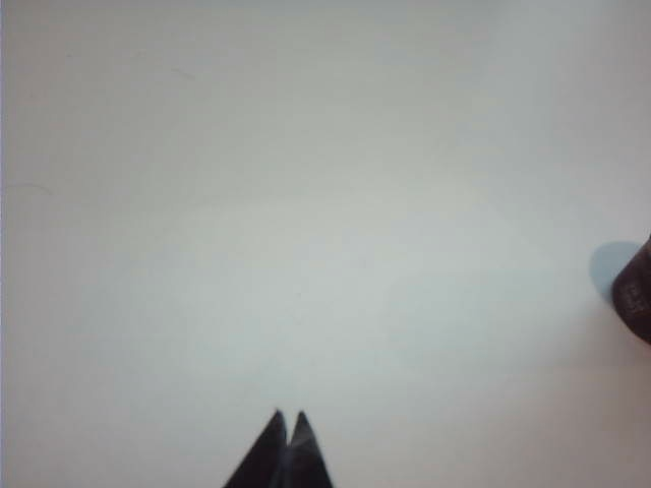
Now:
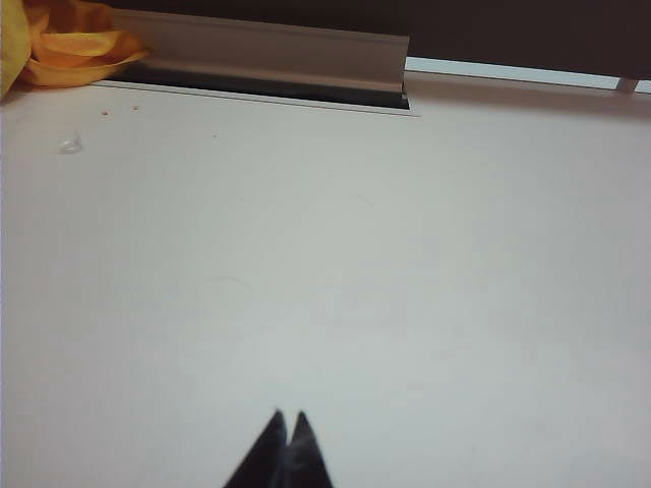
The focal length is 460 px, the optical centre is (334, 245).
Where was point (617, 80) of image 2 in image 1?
out of view
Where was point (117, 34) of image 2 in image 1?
out of view
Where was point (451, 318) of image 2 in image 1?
[281, 180]
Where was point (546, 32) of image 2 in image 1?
out of view
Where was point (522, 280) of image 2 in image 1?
[354, 130]
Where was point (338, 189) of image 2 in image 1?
[154, 67]
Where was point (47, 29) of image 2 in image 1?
out of view
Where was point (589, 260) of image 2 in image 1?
[419, 100]
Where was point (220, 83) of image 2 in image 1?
out of view
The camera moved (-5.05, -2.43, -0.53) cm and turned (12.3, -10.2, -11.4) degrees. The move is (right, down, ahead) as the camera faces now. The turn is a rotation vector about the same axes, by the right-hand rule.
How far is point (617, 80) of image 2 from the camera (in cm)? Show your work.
In image 1: out of view, so can't triangulate
Depth by eye ≈ 63.9 cm
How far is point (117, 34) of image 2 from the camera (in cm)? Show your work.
In image 1: out of view, so can't triangulate
Depth by eye ≈ 55.2 cm
